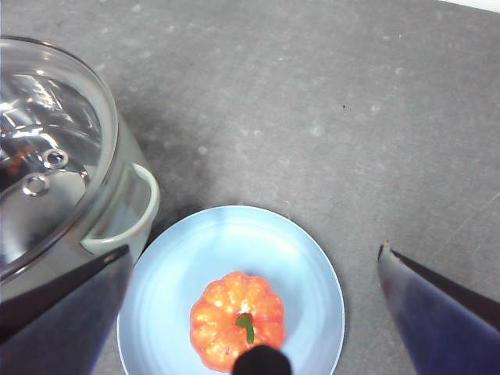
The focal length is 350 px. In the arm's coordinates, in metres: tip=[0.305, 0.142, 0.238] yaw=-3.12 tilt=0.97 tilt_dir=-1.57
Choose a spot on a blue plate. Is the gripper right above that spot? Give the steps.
Blue plate: at (217, 241)
Where the gripper would land: (247, 339)
Gap right in the picture ≈ -0.033 m
Gap up in the picture ≈ 0.103 m
Picture right, in the arm's axes = (cos(yaw), sin(yaw)) = (cos(-3.12), sin(-3.12)) = (-1.000, -0.022)
Picture up, in the arm's axes = (-sin(yaw), cos(yaw)) = (0.022, -1.000)
Move = gap right × picture right + gap up × picture up = -0.033 × (-1.000, -0.022) + 0.103 × (0.022, -1.000) = (0.035, -0.102) m
Goal = tip + move = (0.305, 0.142) + (0.035, -0.102) = (0.340, 0.040) m
Length of the move = √(0.035² + (-0.102)²) = 0.108 m
Lined up (within 0.02 m)? 0.108 ≥ 0.02, so no
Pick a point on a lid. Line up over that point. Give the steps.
Lid: at (58, 111)
Where the gripper would land: (247, 339)
Gap right in the picture ≈ -0.189 m
Gap up in the picture ≈ 0.199 m
Picture right, in the arm's axes = (cos(yaw), sin(yaw)) = (cos(-3.12), sin(-3.12)) = (-1.000, -0.022)
Picture up, in the arm's axes = (-sin(yaw), cos(yaw)) = (0.022, -1.000)
Move = gap right × picture right + gap up × picture up = -0.189 × (-1.000, -0.022) + 0.199 × (0.022, -1.000) = (0.193, -0.195) m
Goal = tip + move = (0.305, 0.142) + (0.193, -0.195) = (0.498, -0.053) m
Length of the move = √(0.193² + (-0.195)²) = 0.274 m
Lined up to begin with (within 0.02 m)? 0.274 ≥ 0.02, so no
